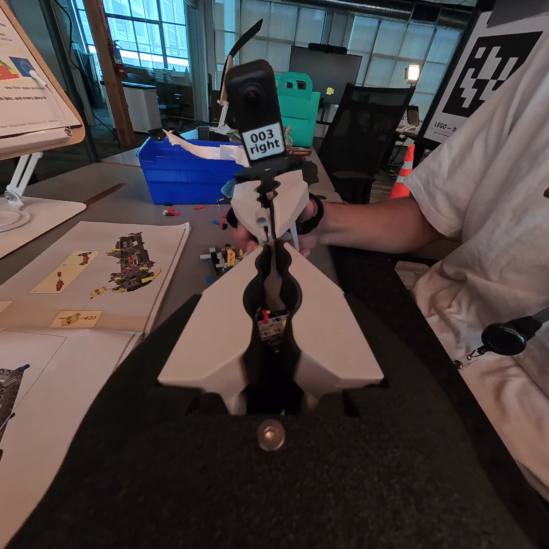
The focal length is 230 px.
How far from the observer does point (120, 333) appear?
9.11 inches

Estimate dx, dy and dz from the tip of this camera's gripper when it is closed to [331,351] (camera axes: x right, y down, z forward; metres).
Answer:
(0.018, 0.039, -0.080)

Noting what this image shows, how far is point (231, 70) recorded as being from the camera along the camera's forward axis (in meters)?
0.20

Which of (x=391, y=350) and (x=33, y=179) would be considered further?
(x=33, y=179)

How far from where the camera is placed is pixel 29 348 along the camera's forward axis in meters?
0.21

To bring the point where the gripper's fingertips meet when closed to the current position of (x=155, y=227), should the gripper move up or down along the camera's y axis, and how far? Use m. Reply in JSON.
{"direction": "up", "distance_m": 0.073}

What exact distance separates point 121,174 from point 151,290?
528mm

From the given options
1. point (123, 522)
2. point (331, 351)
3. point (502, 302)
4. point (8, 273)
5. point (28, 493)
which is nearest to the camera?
point (123, 522)

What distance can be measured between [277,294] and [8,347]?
0.891 feet

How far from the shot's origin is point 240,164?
1.557 ft

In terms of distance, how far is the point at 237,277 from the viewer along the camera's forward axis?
4.15 inches

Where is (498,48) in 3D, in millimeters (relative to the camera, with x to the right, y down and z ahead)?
(508, -512, 521)

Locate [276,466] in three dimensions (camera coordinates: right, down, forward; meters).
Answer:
(0.000, 0.038, 0.045)

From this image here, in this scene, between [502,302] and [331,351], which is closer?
[331,351]

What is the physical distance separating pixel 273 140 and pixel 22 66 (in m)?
0.44

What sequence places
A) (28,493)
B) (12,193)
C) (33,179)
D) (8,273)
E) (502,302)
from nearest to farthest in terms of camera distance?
1. (28,493)
2. (502,302)
3. (8,273)
4. (12,193)
5. (33,179)

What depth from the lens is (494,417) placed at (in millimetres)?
241

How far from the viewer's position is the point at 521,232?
253mm

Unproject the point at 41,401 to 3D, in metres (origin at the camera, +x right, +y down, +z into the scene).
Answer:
(-0.186, 0.101, 0.184)

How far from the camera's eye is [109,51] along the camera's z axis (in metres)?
3.13

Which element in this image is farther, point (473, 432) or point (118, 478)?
point (473, 432)

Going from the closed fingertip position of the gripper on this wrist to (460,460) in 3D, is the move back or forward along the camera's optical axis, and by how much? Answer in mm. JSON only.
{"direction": "back", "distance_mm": 103}

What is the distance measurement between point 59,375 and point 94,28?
15.684 ft

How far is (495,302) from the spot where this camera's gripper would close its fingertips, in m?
0.30

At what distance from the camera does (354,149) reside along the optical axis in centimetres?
122.7

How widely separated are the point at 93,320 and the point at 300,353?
0.28 metres

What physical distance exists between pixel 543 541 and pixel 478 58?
87.4 cm
